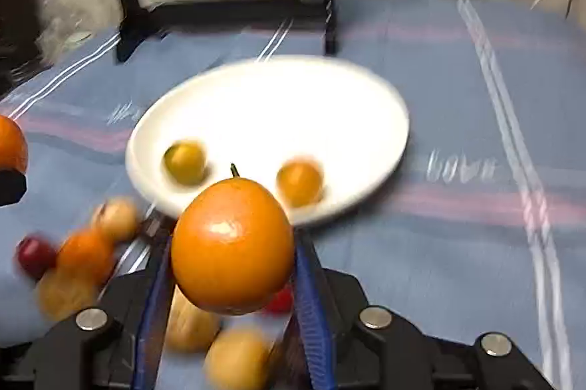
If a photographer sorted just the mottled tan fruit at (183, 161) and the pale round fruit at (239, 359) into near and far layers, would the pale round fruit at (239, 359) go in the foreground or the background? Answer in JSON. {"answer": "the foreground"}
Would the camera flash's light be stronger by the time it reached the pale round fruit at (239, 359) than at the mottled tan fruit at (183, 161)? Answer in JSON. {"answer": "yes"}
